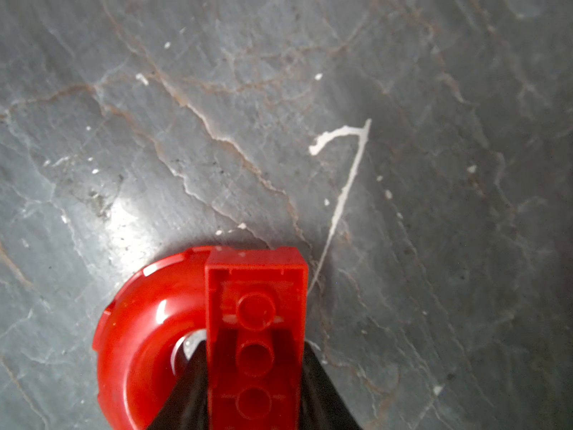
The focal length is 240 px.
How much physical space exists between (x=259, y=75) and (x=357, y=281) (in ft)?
0.283

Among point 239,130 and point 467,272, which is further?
point 467,272

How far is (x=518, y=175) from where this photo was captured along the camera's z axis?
0.362 ft

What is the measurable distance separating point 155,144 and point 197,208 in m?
0.028

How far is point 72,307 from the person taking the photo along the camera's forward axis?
0.089m

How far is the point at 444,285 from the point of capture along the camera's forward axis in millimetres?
113

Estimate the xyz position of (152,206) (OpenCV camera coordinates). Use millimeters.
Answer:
(-53, -3, 89)

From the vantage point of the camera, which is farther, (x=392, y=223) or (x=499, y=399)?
(x=499, y=399)

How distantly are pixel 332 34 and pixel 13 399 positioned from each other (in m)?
0.195

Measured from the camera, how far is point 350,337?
0.359 feet

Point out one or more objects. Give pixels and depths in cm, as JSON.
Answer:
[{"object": "veined table", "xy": [74, 149], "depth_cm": 8.1}]

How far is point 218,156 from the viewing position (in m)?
0.090

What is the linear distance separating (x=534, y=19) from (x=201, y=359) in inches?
6.50

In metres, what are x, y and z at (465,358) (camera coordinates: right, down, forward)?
(0.079, 0.060, 0.120)

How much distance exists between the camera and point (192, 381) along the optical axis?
0.226ft

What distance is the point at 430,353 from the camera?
11.7cm

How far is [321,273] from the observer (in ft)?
0.337

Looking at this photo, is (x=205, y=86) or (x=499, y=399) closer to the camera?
(x=205, y=86)
